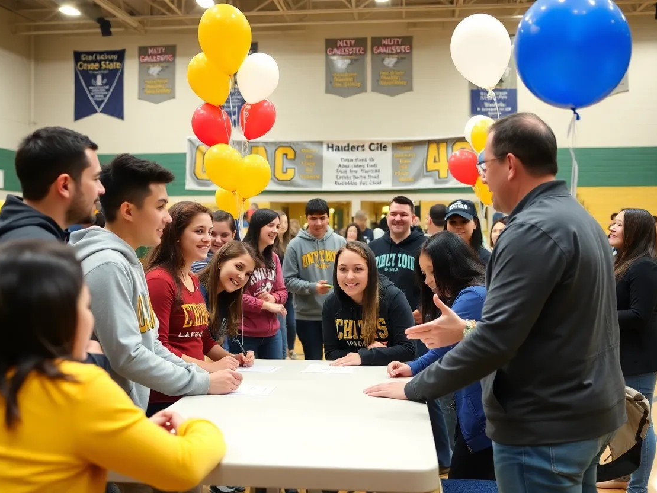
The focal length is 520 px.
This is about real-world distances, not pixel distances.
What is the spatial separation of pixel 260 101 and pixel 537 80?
2.62 m

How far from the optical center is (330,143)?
1038 centimetres

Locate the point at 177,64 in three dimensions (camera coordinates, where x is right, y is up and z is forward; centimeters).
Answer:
(-313, 376, 1086)

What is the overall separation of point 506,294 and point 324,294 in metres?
2.70

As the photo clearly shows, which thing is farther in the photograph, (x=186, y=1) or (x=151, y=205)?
(x=186, y=1)

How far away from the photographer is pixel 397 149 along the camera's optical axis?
33.6ft

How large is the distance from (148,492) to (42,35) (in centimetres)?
1247

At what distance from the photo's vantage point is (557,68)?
225 cm

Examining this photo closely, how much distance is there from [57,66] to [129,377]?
467 inches

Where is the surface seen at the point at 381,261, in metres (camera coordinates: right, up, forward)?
(0.40, -0.11, 3.95)

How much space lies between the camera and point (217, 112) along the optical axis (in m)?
4.14

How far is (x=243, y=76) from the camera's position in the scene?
4.11m

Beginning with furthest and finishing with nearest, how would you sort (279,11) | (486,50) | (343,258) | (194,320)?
(279,11) → (486,50) → (343,258) → (194,320)

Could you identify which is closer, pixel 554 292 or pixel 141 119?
pixel 554 292

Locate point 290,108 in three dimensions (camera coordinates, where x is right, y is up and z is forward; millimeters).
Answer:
(-772, 2823, 10675)

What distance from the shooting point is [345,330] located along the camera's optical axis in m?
2.56

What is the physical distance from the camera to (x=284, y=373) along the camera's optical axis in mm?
2110

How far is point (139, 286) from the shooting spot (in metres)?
1.61

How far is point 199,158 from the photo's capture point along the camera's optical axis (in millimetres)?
10292

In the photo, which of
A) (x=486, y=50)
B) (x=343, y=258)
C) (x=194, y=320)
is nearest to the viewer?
(x=194, y=320)

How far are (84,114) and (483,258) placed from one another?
33.6 feet

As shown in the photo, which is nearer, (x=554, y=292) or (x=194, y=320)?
(x=554, y=292)

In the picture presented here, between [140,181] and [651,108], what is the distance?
36.4 ft
